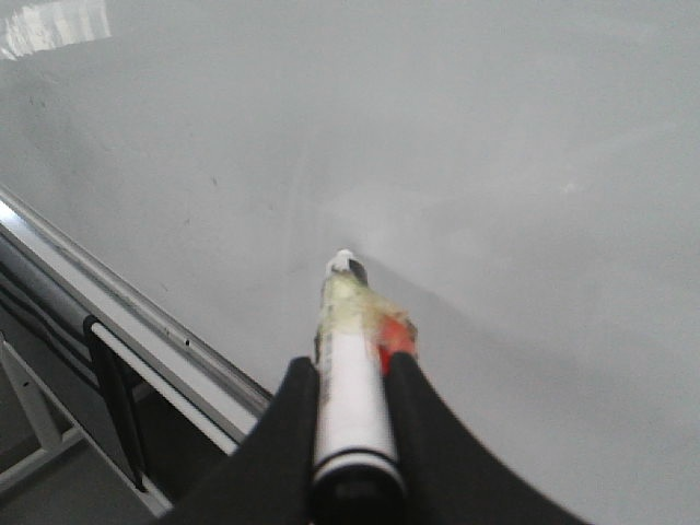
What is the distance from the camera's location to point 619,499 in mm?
176

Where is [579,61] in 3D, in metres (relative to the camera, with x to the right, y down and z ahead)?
(0.054, -0.046, 0.130)

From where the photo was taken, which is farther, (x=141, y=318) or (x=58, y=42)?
(x=141, y=318)

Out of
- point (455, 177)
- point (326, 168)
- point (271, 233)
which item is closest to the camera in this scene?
point (455, 177)

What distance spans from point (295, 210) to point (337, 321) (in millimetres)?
99

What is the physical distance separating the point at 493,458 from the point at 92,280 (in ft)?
1.54

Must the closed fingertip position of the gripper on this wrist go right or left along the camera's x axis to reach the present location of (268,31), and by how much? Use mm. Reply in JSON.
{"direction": "left", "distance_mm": 31}

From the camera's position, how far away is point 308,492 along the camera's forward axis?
76mm

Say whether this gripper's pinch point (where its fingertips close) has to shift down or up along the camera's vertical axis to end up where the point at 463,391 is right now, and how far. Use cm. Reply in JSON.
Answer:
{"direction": "down", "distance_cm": 2.1}

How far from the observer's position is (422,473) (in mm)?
71

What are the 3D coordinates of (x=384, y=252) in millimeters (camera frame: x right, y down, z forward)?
(11, 0, 200)

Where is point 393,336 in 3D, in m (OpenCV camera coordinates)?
(0.010, 0.021, 0.134)

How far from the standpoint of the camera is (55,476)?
1.21m

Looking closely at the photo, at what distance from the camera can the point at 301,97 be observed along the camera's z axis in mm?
195

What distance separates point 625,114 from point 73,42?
280mm

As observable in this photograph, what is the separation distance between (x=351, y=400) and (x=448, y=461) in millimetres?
25

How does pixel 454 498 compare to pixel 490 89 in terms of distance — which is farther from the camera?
pixel 490 89

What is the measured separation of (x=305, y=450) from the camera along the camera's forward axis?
0.256ft

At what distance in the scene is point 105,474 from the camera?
3.992 feet

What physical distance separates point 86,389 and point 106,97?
0.44 m

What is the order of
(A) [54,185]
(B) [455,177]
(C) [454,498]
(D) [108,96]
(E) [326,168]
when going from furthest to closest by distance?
(A) [54,185] > (D) [108,96] > (E) [326,168] > (B) [455,177] > (C) [454,498]

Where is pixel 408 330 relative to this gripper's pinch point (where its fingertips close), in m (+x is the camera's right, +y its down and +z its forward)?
(0.014, -0.011, 0.024)

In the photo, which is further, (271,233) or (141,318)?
(141,318)

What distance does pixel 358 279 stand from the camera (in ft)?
0.54

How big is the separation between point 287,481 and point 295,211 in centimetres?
16.3

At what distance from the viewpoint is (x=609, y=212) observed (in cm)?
14.0

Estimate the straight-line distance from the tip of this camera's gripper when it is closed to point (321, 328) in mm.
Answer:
24
